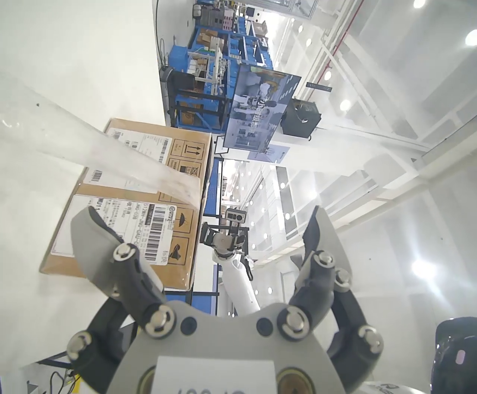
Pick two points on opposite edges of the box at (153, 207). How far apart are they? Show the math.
True span ≈ 16.3 cm
Endpoints: (72, 194), (201, 215)
Span in pixels = √((201 − 72)² + (215 − 194)²) = 131 px
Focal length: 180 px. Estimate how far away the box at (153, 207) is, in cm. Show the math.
Distance from the camera = focal length × true span / span in pixels = 180 × 16.3 / 131 = 22.4 cm
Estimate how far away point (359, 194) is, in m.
4.96
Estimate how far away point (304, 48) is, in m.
4.79
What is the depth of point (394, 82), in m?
3.62
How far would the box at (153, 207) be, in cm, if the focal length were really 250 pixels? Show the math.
Distance from the camera = focal length × true span / span in pixels = 250 × 16.3 / 131 = 31.1 cm
